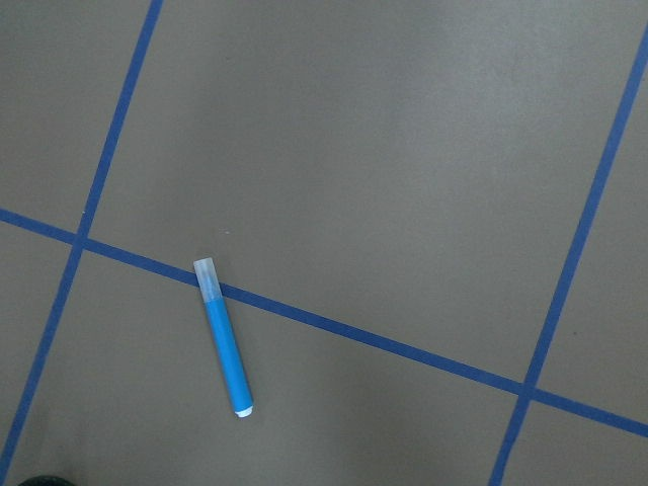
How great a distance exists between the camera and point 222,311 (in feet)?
1.266

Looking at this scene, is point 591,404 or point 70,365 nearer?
point 591,404

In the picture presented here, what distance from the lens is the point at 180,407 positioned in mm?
396

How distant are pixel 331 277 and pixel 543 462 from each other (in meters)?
0.228

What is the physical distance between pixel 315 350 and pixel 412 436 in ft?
0.349

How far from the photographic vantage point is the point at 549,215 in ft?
1.252

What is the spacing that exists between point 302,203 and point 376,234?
0.067 meters

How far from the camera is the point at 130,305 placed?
0.400 meters

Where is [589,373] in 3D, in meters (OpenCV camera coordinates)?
(0.215, 0.107, 0.378)

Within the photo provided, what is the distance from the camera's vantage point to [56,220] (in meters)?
0.405

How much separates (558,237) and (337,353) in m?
0.204

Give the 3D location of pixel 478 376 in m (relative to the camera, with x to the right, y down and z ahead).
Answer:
(0.126, 0.110, 0.383)

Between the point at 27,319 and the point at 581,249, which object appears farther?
the point at 27,319

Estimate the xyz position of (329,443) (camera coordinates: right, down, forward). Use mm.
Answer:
(4, 168, 388)

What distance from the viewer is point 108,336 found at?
1.312 ft

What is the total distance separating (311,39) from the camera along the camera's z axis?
1.297 ft

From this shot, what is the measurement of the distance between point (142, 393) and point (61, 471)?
9.9cm

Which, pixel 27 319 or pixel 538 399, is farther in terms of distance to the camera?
pixel 27 319

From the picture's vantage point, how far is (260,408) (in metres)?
0.392

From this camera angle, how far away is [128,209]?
1.318 ft

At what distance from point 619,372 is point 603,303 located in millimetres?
57
